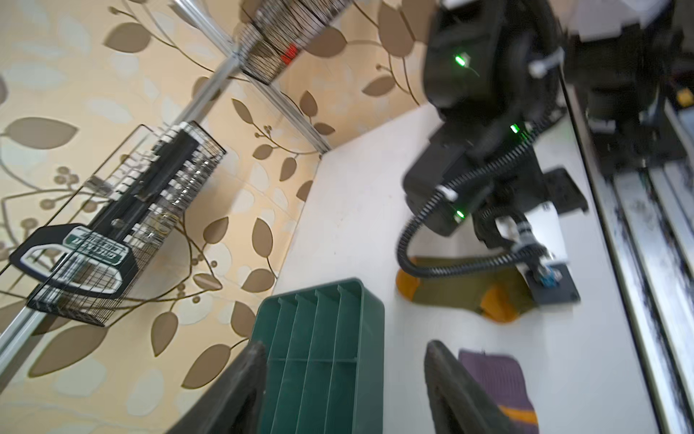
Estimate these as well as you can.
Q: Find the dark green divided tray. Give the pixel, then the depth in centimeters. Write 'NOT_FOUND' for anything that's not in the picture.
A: x=371, y=300, 41.2 centimeters
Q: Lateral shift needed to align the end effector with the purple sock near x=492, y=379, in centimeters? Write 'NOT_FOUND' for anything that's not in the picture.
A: right: 17.5
